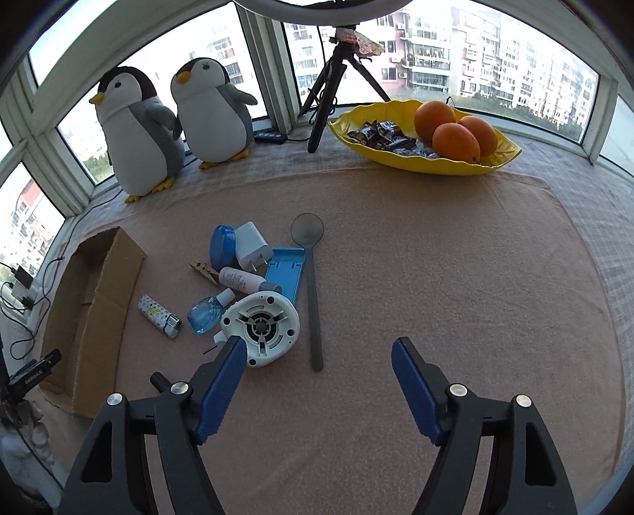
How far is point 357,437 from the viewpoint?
0.16 metres

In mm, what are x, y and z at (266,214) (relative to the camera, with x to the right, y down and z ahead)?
(-64, -76, 297)

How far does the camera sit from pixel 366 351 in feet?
0.64

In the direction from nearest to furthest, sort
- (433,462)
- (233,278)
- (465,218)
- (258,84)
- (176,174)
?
1. (433,462)
2. (233,278)
3. (465,218)
4. (258,84)
5. (176,174)

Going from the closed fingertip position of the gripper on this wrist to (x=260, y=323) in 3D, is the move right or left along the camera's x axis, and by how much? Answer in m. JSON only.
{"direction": "left", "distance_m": 0.044}

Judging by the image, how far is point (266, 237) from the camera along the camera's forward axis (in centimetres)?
27.6

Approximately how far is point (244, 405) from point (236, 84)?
53.4 cm

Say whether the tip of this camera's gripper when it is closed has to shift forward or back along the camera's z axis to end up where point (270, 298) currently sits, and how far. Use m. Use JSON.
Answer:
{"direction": "forward", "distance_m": 0.047}

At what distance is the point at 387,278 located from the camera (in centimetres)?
22.7

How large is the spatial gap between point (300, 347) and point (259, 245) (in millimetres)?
109

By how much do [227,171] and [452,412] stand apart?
17.21 inches

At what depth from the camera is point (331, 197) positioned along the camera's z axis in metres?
0.30

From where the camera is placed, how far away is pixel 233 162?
0.39 m

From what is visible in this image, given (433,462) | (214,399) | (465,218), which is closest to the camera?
(214,399)

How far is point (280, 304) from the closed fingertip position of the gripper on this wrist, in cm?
5.7

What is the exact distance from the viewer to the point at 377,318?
0.685ft

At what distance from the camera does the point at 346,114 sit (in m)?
0.33

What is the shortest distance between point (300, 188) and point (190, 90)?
25.9cm

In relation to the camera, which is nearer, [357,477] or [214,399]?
[214,399]

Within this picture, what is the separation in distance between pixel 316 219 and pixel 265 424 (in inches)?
8.44

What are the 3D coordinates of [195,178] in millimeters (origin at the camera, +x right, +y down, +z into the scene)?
(-227, -180, 389)

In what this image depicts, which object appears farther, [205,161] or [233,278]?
[205,161]

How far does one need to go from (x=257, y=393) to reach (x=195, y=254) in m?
0.19

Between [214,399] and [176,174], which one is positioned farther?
[176,174]

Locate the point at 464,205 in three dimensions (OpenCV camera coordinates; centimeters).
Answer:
(18.5, -8.9, 26.1)

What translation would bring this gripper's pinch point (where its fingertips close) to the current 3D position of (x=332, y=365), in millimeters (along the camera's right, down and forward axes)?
(11, 38, 65)

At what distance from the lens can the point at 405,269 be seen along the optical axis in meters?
0.23
